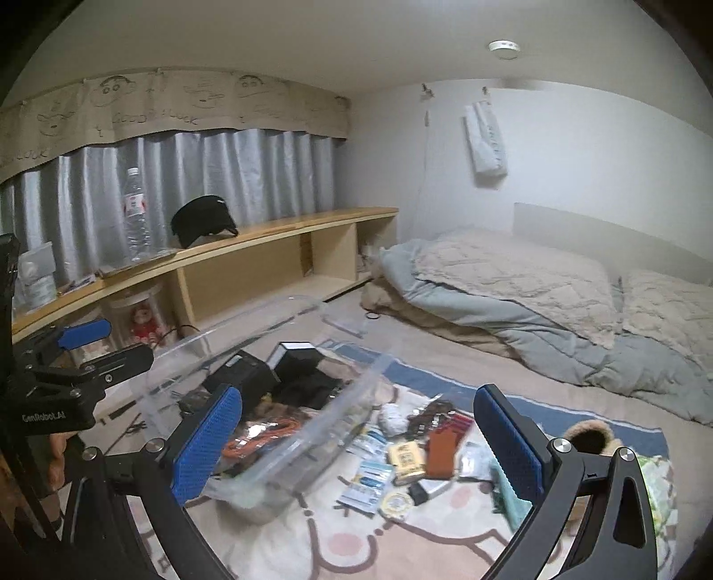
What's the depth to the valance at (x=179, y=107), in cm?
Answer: 57.9cm from the camera.
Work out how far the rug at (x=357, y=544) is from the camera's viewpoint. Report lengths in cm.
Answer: Maybe 27.9cm.
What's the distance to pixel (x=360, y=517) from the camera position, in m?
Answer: The depth is 0.324m.
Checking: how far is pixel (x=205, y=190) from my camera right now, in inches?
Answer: The camera is 32.1in from pixel (x=205, y=190).
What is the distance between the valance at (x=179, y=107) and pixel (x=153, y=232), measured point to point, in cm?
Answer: I get 43.7cm.
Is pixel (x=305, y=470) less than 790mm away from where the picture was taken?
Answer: yep
